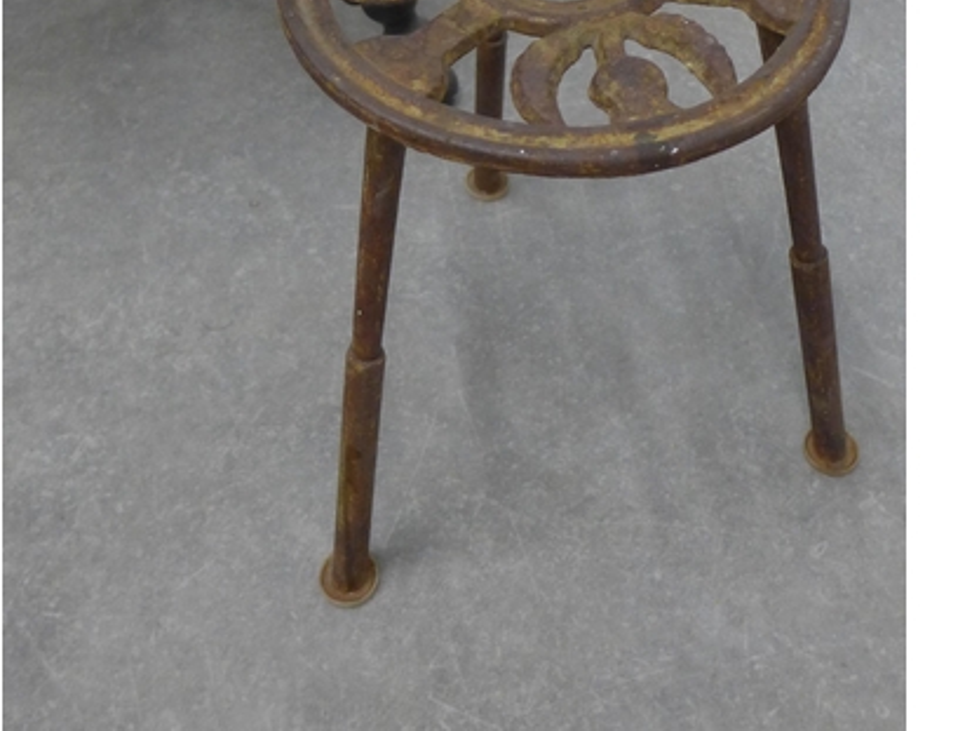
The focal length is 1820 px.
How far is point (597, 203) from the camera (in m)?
1.561
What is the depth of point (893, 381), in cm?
140.8
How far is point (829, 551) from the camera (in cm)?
130.1
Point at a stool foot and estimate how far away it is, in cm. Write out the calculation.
Position in the image: (365, 374)
Opposite edges: (346, 600), (383, 139)
Apparent size = √((383 - 346)² + (600 - 139)²) = 462 px
Real size ≈ 30.1 cm
Distance = focal length × real size / apparent size = 1820 × 30.1 / 462 = 118.6 cm
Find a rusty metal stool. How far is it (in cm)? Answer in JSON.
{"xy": [616, 24], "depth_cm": 113.6}
